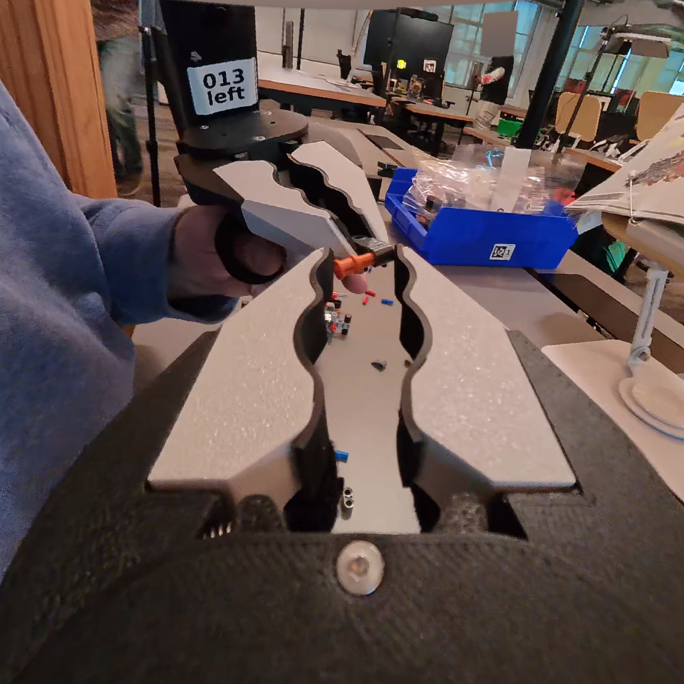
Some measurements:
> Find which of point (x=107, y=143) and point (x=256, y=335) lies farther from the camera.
point (x=107, y=143)
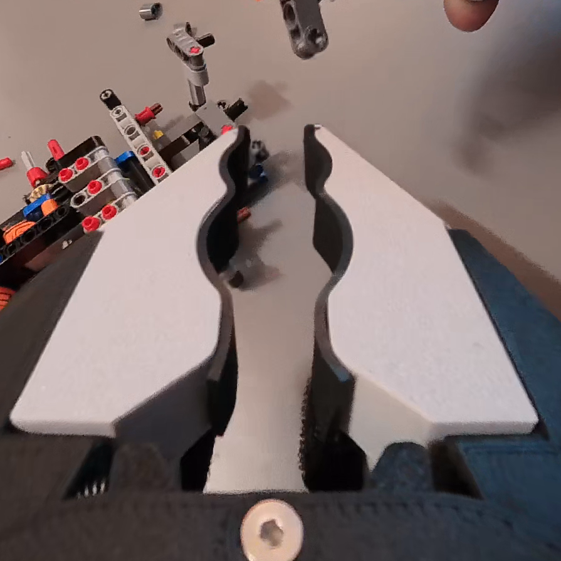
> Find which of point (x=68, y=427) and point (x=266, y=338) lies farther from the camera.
point (x=266, y=338)
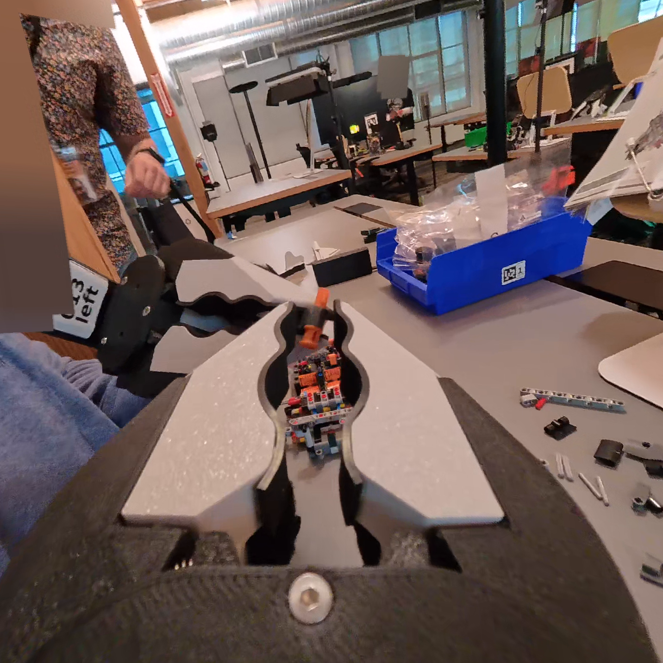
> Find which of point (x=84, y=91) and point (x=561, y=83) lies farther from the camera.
point (x=561, y=83)
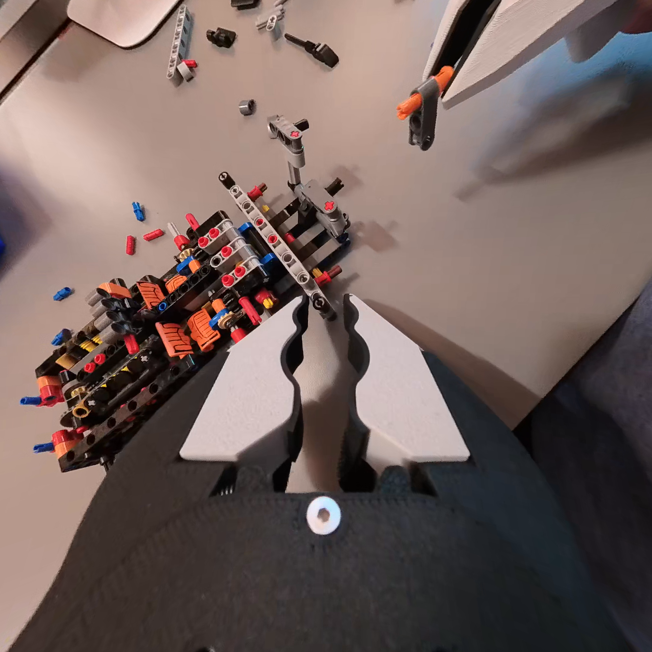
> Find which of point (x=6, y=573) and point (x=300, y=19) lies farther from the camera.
point (x=300, y=19)
